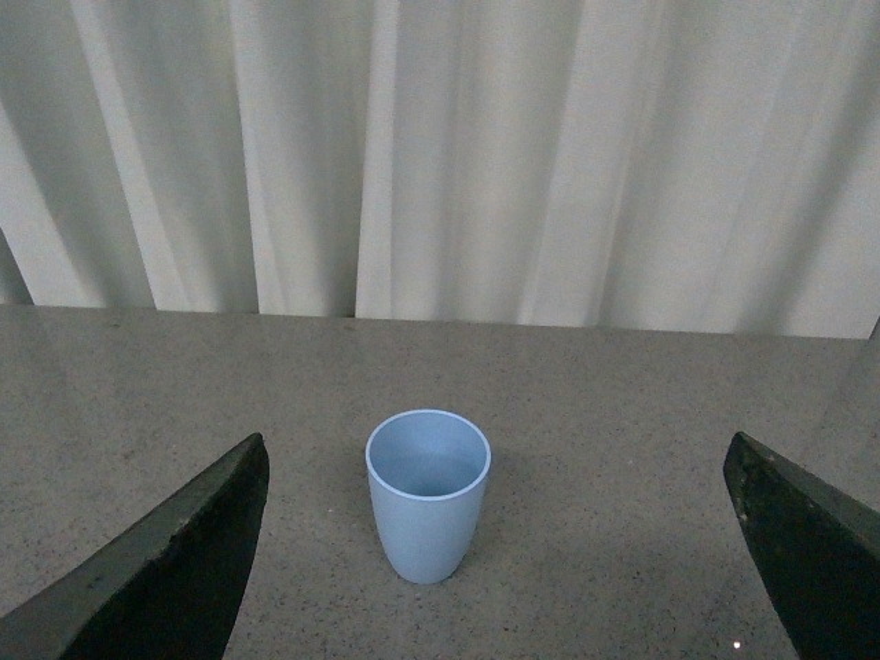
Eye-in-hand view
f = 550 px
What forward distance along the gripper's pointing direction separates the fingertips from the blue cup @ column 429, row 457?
That'd be 0.221 metres.

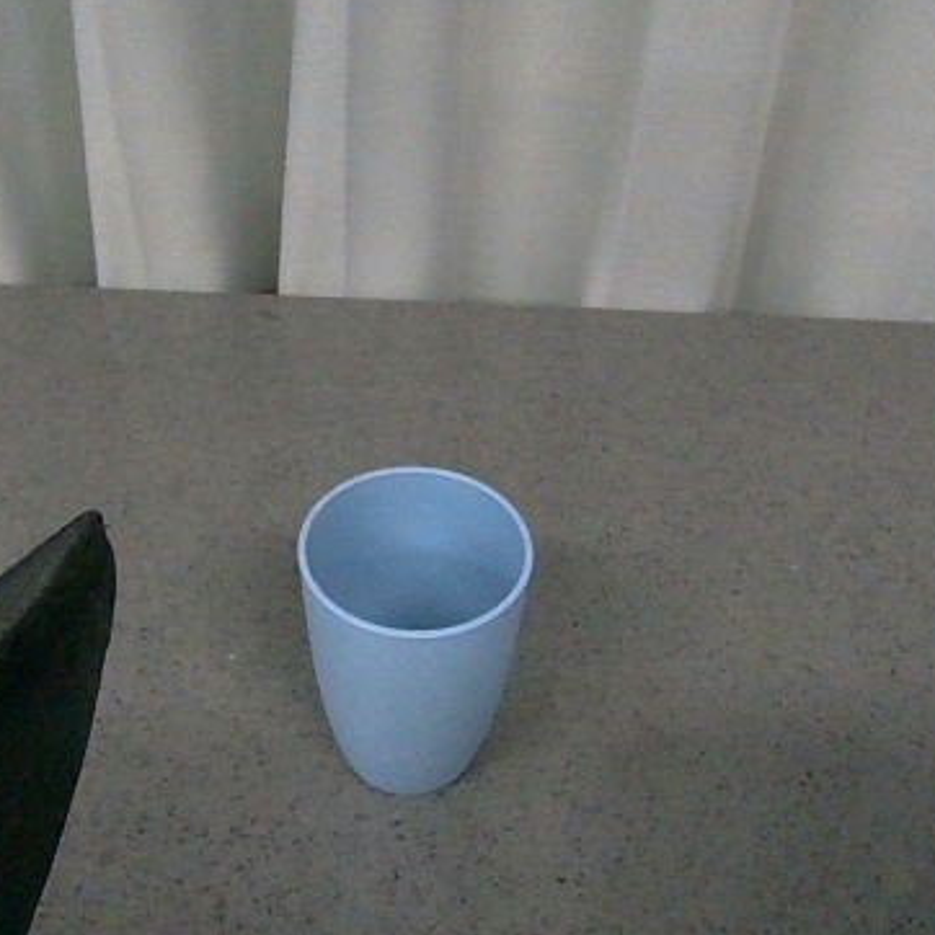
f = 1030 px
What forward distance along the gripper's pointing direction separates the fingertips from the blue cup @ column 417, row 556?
That'd be 0.221 metres.

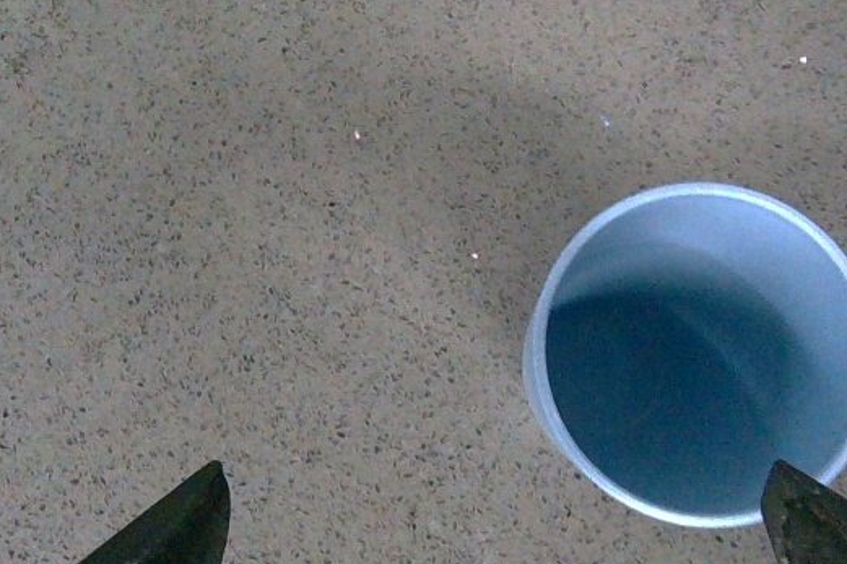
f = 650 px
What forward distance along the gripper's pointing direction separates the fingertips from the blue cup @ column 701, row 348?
That'd be 0.128 metres.

